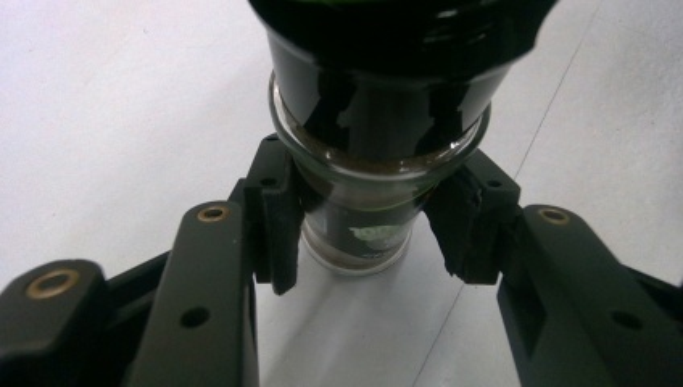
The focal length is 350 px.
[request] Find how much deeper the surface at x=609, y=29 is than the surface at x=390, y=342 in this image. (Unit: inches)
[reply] About 2.7 inches
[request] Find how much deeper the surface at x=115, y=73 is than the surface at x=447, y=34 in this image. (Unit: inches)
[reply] About 5.3 inches
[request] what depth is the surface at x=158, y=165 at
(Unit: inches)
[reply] About 5.8 inches
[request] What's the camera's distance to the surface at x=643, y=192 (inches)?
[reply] About 5.8 inches
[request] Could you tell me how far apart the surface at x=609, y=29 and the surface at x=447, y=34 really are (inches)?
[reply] About 8.6 inches
